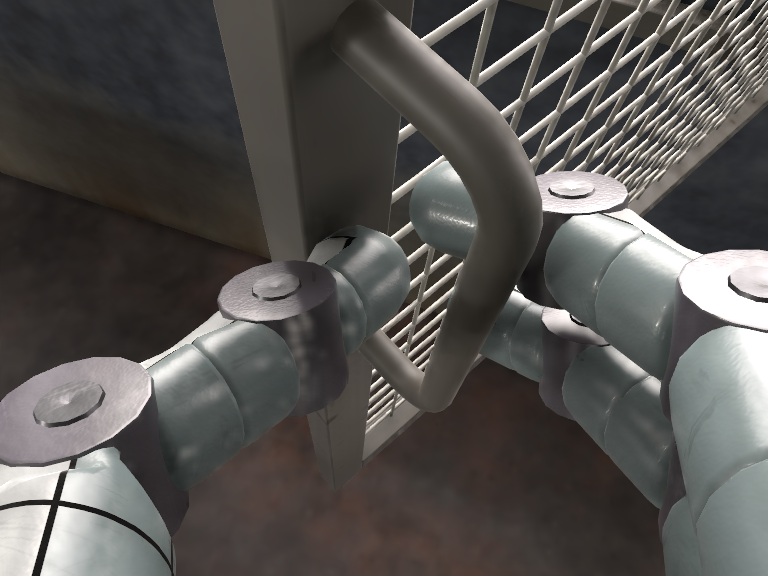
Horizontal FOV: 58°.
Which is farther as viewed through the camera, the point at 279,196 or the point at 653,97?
the point at 653,97

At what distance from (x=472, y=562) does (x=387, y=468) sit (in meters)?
0.220

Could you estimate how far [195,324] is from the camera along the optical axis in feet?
4.483

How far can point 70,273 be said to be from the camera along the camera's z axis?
139.8 centimetres

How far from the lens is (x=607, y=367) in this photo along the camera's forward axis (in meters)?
0.103

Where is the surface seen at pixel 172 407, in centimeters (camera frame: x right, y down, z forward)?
(-2.7, 1.5, 8.7)

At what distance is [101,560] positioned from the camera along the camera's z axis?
6.5 centimetres

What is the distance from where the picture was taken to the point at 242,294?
0.345 ft

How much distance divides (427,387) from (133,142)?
1.150 metres

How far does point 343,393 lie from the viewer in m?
0.234

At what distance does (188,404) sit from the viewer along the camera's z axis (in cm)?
8.8

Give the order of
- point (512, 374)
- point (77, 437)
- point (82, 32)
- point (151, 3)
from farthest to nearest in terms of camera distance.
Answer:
1. point (512, 374)
2. point (82, 32)
3. point (151, 3)
4. point (77, 437)

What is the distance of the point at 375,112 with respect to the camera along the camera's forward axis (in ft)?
0.345

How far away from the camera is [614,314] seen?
0.086 m

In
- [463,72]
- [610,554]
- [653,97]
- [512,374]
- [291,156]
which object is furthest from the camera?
[512,374]

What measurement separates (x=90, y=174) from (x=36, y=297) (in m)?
0.270

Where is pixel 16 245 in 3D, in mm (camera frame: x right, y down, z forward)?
(-757, -88, 1417)

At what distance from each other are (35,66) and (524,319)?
114.9cm

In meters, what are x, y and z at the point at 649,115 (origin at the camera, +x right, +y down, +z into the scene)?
(0.119, -0.077, 0.309)

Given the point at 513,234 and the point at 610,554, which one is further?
the point at 610,554

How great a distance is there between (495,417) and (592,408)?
1.251 meters

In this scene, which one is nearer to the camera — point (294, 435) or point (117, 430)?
point (117, 430)

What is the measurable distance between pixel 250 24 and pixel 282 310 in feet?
0.129
